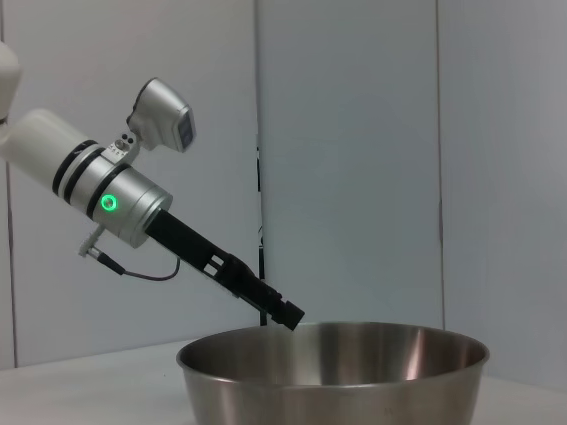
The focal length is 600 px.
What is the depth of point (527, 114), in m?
0.651
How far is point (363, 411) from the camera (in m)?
0.340
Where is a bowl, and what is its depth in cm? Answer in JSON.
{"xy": [321, 400], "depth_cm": 34.3}
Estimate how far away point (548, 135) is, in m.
0.631
